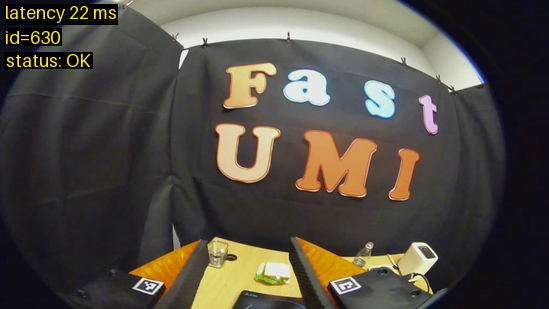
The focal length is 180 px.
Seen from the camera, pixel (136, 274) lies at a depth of 5cm.
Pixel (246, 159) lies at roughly 86cm from the camera.
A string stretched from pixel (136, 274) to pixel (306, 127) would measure 83cm.
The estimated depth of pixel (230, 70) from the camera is 84cm.
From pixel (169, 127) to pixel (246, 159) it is 50cm.
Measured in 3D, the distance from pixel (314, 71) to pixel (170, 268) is 99cm.
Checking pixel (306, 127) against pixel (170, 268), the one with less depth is pixel (170, 268).
